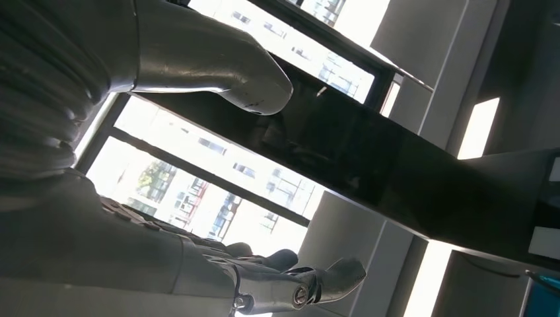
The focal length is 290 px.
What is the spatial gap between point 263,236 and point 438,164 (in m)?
2.41

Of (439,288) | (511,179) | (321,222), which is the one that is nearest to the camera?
(511,179)

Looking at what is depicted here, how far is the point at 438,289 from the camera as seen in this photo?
150.1 cm

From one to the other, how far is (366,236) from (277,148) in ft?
7.44

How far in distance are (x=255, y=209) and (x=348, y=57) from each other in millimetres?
1923

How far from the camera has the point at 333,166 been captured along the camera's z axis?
0.41m

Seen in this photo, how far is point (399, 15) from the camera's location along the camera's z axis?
122.67 inches

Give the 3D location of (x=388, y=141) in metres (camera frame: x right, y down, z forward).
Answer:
(0.164, -0.031, 0.430)

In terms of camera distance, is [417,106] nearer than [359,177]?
No

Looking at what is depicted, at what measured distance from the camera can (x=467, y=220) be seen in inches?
17.00

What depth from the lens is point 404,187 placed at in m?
0.43

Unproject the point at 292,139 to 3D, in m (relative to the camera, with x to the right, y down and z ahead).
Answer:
(0.017, -0.033, 0.402)

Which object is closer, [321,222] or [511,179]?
[511,179]

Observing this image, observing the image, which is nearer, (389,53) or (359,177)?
(359,177)

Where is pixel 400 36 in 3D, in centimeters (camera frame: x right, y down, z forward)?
(132.6, -138.3, 310.8)

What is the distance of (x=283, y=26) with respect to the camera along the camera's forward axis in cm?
303.2

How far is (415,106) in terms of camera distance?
10.028 feet

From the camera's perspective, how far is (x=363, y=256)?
2.41 meters

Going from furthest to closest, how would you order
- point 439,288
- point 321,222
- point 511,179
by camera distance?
point 321,222, point 439,288, point 511,179

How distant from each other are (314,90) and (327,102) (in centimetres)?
2.6

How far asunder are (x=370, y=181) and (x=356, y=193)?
2.7cm

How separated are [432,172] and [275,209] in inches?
92.37

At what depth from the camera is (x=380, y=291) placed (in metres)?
2.39
